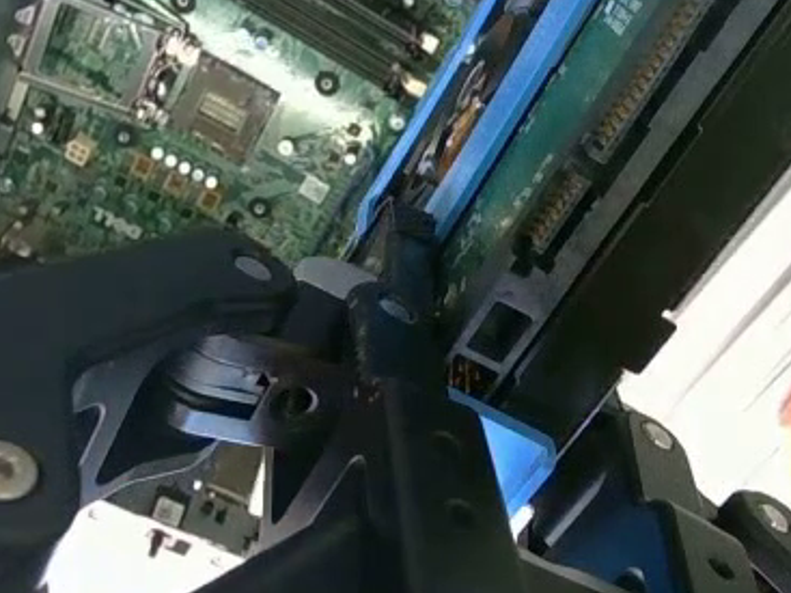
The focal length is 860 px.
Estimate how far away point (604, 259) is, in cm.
11.5
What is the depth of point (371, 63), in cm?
40.2
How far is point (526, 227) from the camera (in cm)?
11.8
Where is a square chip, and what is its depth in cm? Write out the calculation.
Position in the image: (223, 106)
Edge pixels: (186, 86), (261, 129)
Span in the image = √((261 − 186)² + (129 − 86)²) = 86 px
Actual span ≈ 4.0 cm
Depth = focal length × actual span ÷ span in the image = 860 × 4.0 ÷ 86 = 40.0 cm
